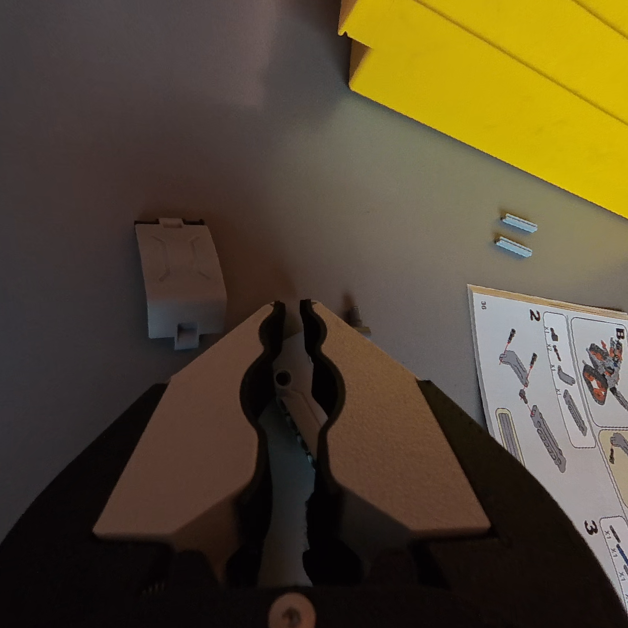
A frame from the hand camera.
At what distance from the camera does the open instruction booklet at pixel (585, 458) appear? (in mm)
196 millimeters
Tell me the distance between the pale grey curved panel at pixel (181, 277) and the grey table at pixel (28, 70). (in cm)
9.4 centimeters
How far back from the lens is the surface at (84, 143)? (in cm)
14.2 centimeters
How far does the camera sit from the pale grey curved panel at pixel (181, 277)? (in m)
0.125 meters
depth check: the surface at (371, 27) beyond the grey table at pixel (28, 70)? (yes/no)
yes
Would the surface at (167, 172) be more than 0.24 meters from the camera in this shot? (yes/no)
no
